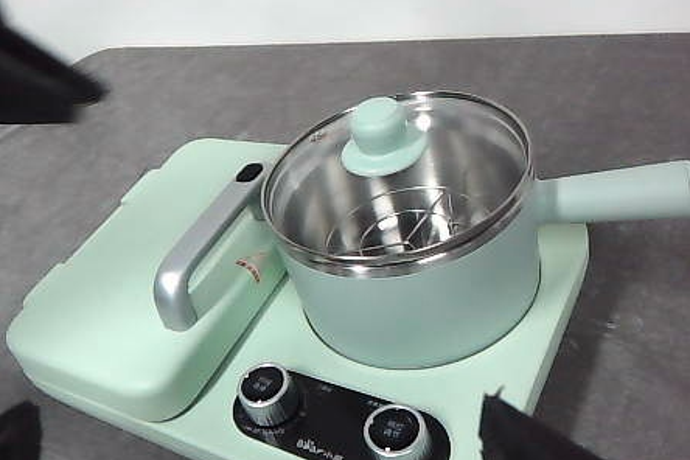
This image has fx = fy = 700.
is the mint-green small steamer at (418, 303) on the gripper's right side Yes.
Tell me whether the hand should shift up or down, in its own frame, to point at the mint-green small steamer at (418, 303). Move the gripper down.
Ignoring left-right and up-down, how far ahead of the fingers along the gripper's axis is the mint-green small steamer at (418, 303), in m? 0.236 m along the approach axis.
